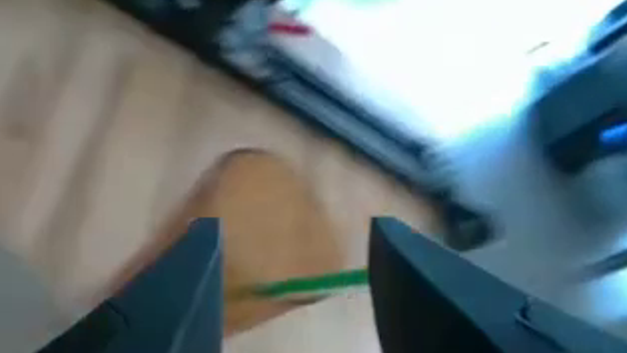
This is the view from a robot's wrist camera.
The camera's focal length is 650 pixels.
The actual distance between the spot at pixel x=160, y=50 and the spot at pixel x=580, y=194 is close to 11 ft.
Taking depth into account, the spot at pixel x=536, y=272 and the spot at pixel x=626, y=326 are 2 ft apart.
The range from the camera to the spot at pixel x=536, y=272 is 9 ft.
As the crow flies, the spot at pixel x=608, y=272 to the spot at pixel x=472, y=310 is 12 ft.
From where the picture was taken, the spot at pixel x=580, y=194 is about 12 ft away.
Along the camera's viewing axis, the spot at pixel x=580, y=228 is 11 ft out.
The distance between the lens and the spot at pixel x=608, y=272 is 11 ft.
Looking through the camera, the spot at pixel x=626, y=326 is about 10 ft away.
